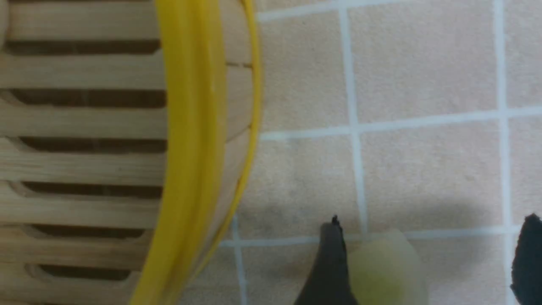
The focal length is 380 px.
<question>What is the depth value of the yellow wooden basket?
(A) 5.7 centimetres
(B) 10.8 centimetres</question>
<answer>B</answer>
